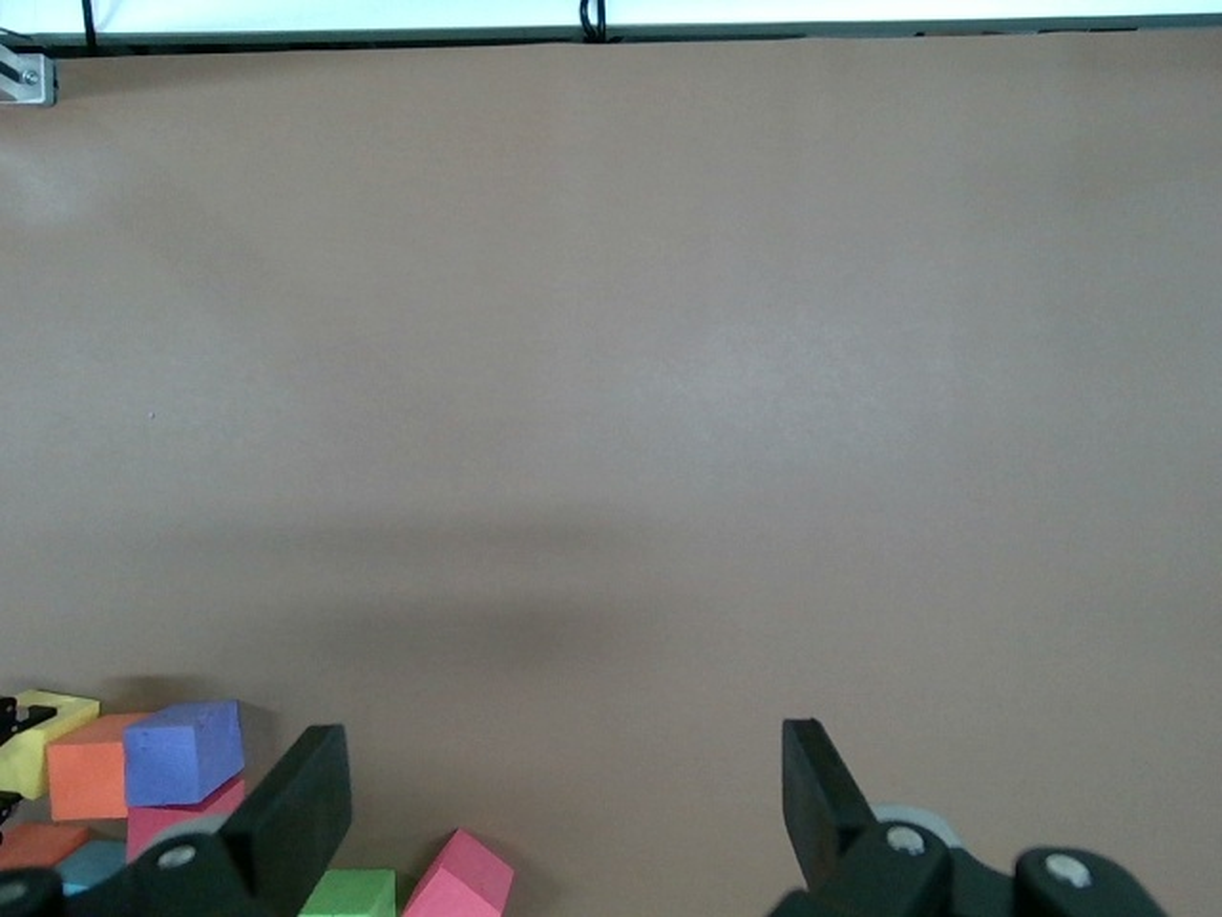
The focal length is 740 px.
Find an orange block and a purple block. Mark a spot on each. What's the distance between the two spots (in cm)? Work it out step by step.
Orange block: at (83, 759), depth ≈ 56.1 cm
Purple block: at (184, 749), depth ≈ 55.6 cm
Offset in the image plane ≈ 8.1 cm
Depth offset = 56.1 − 55.6 = 0.5 cm
Total distance = √(offset in the image plane² + depth offset²) = √(8.1² + 0.5²) = 8.1 cm
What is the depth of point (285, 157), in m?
0.615
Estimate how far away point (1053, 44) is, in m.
0.581
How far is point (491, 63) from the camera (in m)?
0.605
